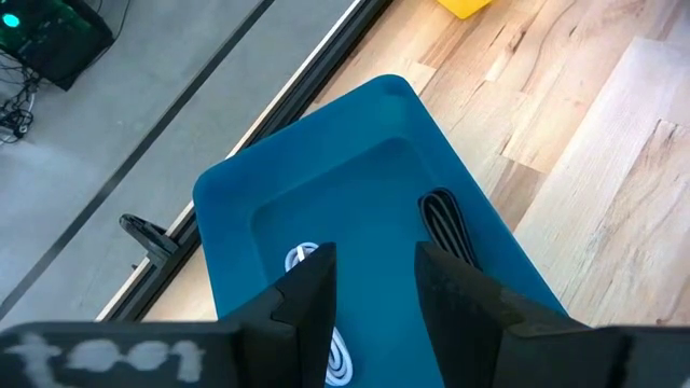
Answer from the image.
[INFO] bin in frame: Y
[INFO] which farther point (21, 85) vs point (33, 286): Point (21, 85)
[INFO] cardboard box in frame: N
